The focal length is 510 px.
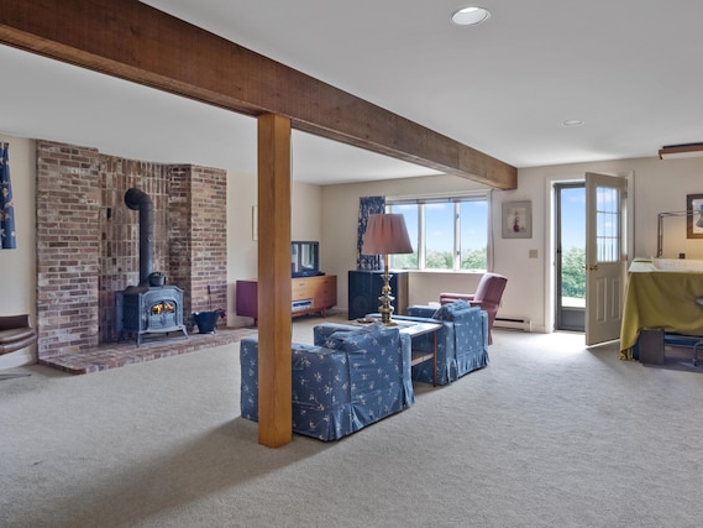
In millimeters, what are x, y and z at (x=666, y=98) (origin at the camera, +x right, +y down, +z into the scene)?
(2350, -1236, 3869)

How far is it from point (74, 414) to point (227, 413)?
3.59ft

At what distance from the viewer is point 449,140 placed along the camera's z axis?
5.16m

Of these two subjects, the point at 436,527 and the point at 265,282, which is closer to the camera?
the point at 436,527

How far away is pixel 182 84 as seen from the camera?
247cm

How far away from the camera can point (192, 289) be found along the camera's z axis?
22.0ft

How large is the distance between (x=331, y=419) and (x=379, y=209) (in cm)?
549

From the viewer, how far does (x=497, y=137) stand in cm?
516

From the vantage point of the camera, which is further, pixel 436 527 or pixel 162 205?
pixel 162 205

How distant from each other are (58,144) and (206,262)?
7.77 feet

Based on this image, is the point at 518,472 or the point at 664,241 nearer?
the point at 518,472

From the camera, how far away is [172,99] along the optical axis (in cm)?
371

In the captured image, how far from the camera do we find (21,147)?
195 inches

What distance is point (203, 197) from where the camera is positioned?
6.83 metres

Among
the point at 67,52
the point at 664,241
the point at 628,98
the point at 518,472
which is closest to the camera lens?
the point at 67,52

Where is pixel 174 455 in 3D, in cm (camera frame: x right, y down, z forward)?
(-102, 111, 292)

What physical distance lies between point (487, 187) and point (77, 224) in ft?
17.3

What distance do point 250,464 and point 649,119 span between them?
4271 mm

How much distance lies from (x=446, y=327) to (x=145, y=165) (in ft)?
14.4

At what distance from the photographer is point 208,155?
19.6 ft

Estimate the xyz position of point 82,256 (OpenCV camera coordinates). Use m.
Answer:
(-2.87, -0.08, 5.35)

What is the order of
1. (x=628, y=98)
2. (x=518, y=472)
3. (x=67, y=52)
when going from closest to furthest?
(x=67, y=52)
(x=518, y=472)
(x=628, y=98)

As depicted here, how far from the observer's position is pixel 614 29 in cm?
264
